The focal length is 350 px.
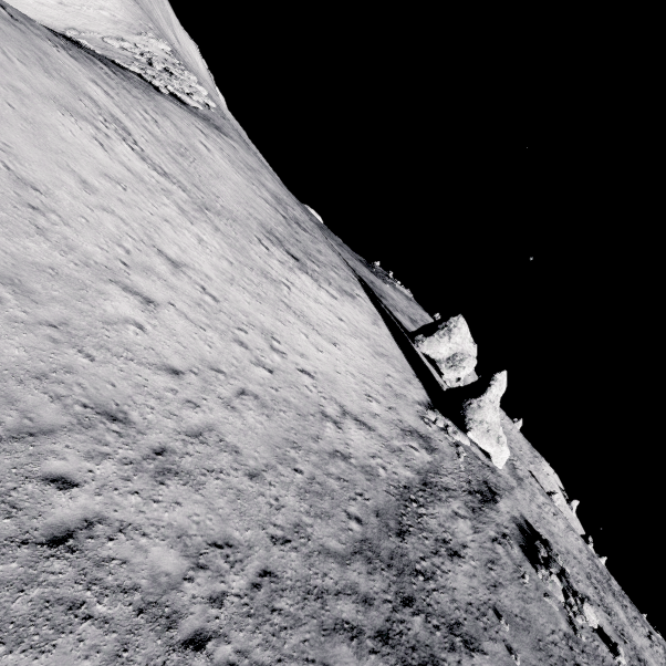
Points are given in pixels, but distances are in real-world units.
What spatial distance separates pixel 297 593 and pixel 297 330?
41.7 feet

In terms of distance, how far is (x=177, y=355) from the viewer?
11751 millimetres

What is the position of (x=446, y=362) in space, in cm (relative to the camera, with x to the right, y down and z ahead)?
(1281, 332, 3967)

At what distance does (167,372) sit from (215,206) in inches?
522

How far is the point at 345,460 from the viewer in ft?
50.3

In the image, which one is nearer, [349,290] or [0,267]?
[0,267]

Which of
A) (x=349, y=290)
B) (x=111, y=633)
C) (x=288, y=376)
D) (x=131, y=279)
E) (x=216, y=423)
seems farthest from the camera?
(x=349, y=290)

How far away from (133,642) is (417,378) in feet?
87.8

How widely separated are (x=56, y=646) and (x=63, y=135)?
51.2 feet

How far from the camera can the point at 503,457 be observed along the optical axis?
1096 inches

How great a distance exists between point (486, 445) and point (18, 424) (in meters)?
27.7

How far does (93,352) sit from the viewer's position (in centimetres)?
937

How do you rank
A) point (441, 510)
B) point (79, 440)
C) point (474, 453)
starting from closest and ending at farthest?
point (79, 440)
point (441, 510)
point (474, 453)

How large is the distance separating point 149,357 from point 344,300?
2074 cm

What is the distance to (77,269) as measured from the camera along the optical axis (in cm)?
1066

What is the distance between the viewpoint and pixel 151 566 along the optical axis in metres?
7.25

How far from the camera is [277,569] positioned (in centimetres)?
947

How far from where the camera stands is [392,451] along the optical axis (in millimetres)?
18694

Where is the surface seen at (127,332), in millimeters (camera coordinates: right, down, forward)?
(-6156, -11, 10726)

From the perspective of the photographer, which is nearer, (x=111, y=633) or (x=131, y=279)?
(x=111, y=633)

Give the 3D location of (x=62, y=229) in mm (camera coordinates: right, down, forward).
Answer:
(-8279, -3165, 10997)

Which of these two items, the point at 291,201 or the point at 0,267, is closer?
the point at 0,267

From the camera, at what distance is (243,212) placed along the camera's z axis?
2402 centimetres
